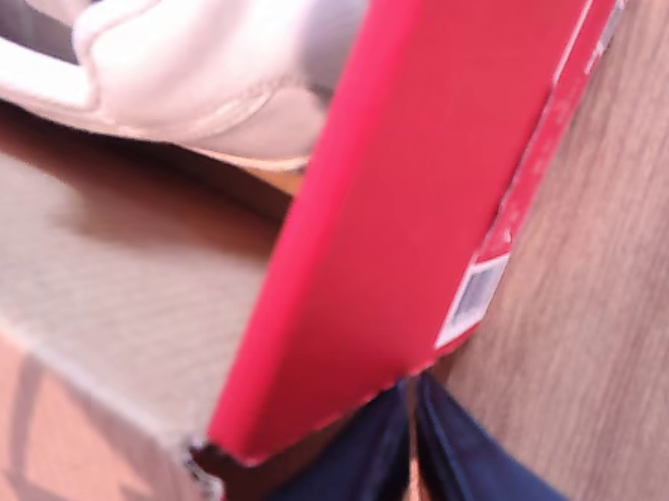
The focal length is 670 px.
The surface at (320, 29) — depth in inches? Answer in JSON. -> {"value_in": 5.2}
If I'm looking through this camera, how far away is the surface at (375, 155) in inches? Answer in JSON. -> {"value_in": 3.1}
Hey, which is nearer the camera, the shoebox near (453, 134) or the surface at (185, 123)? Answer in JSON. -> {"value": "shoebox near (453, 134)"}
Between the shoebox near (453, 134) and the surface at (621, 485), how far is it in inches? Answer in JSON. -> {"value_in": 4.8}
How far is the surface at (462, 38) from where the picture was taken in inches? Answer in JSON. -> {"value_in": 3.3}
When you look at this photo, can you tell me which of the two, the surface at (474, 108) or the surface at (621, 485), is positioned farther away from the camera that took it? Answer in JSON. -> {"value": "surface at (621, 485)"}
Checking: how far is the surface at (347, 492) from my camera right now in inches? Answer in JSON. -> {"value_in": 3.4}
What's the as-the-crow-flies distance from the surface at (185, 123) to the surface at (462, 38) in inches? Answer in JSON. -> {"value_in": 2.8}
